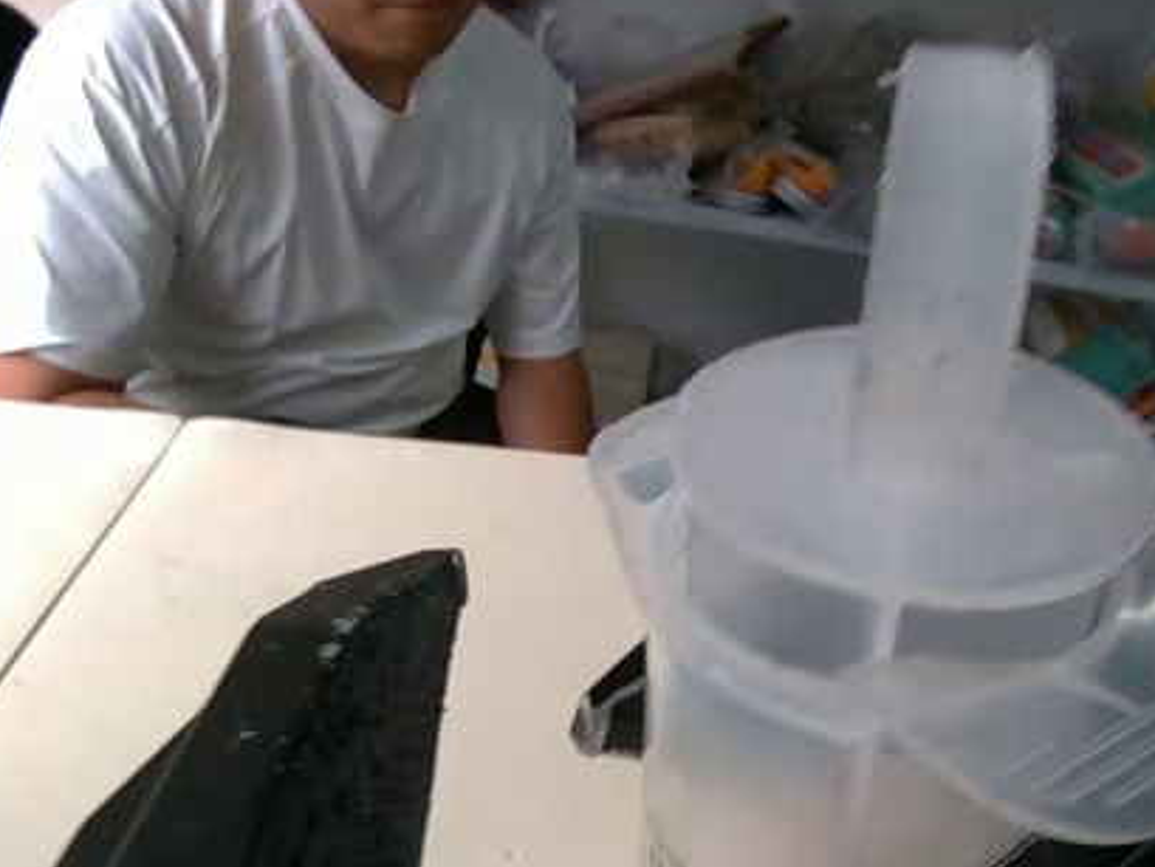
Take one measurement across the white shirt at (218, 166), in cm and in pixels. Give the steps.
Actual size: about 48.3 cm
Opposite edges: (9, 104), (577, 275)
Size in pixels = sqrt((577 - 9)^2 + (275 - 104)^2) = 593 px
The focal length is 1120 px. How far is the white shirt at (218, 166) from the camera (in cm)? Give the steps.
Distance from the camera = focal length * actual size / size in pixels = 1120 * 48.3 / 593 = 91.2 cm
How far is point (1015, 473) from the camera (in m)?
0.084
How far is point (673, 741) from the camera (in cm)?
9.6
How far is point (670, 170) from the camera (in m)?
1.447
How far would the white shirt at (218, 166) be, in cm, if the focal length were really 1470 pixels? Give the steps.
Distance from the camera = focal length * actual size / size in pixels = 1470 * 48.3 / 593 = 119.7 cm
